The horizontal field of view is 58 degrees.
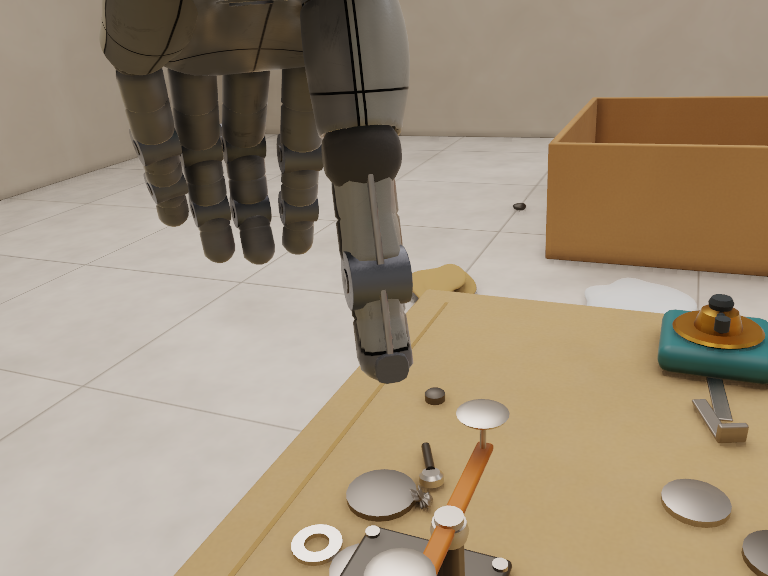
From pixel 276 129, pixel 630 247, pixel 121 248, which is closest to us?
pixel 630 247

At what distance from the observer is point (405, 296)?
0.189 metres

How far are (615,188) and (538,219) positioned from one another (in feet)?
1.403

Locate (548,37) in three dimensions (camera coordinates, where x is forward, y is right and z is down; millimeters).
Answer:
(2850, 684, -1041)

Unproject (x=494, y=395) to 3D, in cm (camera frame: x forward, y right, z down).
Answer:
(100.4, 16.2, 15.7)

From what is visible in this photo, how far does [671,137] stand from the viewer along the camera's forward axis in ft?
6.867

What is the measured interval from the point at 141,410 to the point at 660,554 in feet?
2.679

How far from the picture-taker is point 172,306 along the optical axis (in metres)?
1.539

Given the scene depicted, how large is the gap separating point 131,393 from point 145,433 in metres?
0.142

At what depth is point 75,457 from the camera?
1.029 metres

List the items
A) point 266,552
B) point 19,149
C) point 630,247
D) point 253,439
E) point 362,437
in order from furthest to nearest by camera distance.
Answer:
point 19,149 → point 630,247 → point 253,439 → point 362,437 → point 266,552

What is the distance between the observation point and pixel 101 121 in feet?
9.789

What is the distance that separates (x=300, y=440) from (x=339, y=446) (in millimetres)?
57

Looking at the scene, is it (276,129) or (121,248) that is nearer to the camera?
(121,248)

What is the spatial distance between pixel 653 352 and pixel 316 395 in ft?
1.804

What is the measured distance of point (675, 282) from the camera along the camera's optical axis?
1.483 m

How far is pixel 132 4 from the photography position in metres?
0.171

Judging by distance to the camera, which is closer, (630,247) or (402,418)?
(402,418)

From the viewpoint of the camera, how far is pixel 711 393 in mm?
967

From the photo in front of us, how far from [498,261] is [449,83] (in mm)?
1659

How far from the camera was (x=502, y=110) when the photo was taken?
303.9 centimetres

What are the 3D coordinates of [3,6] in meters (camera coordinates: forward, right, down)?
(2.513, -1.395, -1.032)

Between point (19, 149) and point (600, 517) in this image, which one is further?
point (19, 149)
